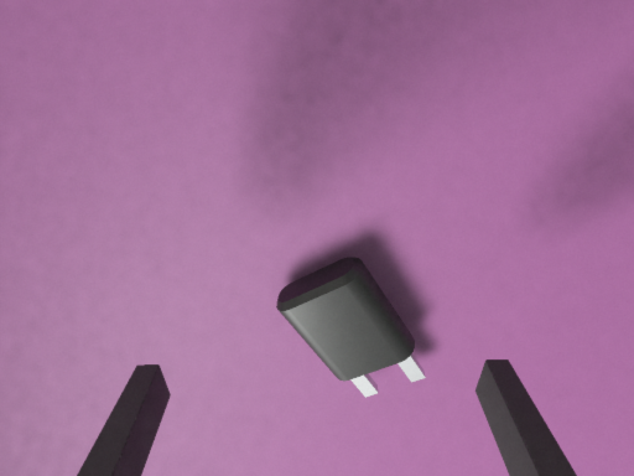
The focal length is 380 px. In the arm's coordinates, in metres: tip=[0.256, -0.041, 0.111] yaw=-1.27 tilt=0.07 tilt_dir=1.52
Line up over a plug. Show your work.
Plug: pixel (349, 324)
Spot straight below the gripper: (326, 306)
Gap right in the image ≈ 0.009 m
Gap up in the image ≈ -0.008 m
Image right, in the arm's axes = (cos(yaw), sin(yaw)) = (cos(-1.27), sin(-1.27)) = (0.296, -0.955)
Image up, in the arm's axes = (-sin(yaw), cos(yaw)) = (0.955, 0.296)
Move = gap right × image right + gap up × image up = 0.009 × (0.296, -0.955) + (-0.008) × (0.955, 0.296) = (-0.005, -0.011) m
Goal = tip + move = (0.256, -0.041) + (-0.005, -0.011) = (0.251, -0.052) m
Distance to move = √((-0.005)² + (-0.011)²) = 0.012 m
Lined up already (within 0.02 m)? 0.012 < 0.02, so yes
